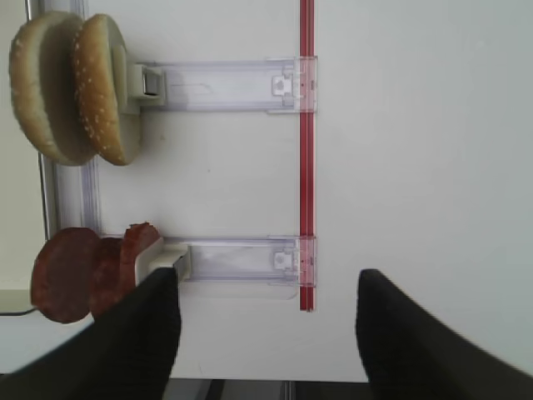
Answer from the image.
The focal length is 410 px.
Forward gap along the gripper's pointing direction between gripper tips and the patties at [87, 270]? (in metres)
0.128 meters

distance left right from fingers to the patties at [87, 270]? (in metres)
0.116 meters left

